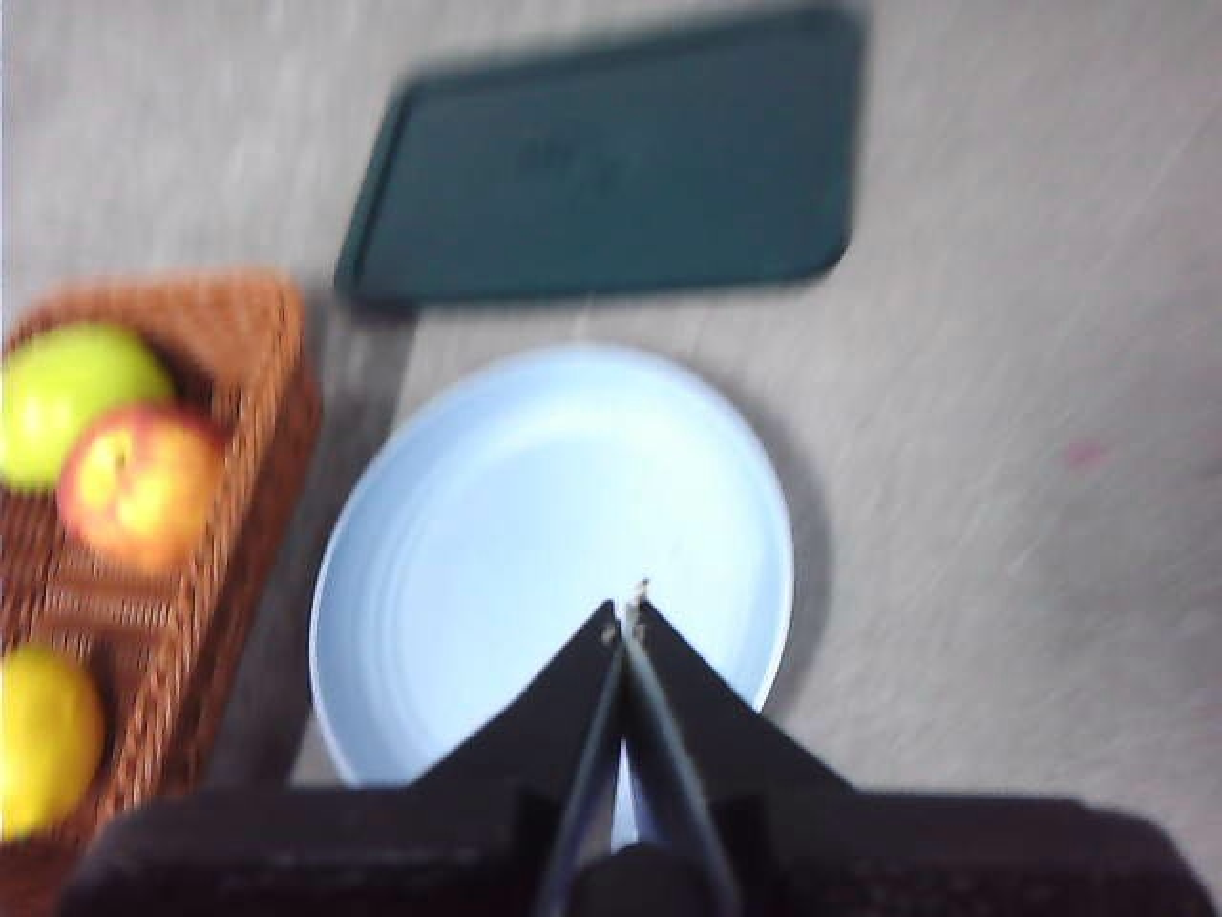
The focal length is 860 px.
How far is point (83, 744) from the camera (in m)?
0.365
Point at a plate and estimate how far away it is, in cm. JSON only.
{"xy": [499, 497], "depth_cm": 38.3}
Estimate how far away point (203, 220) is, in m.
0.539
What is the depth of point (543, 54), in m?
0.467
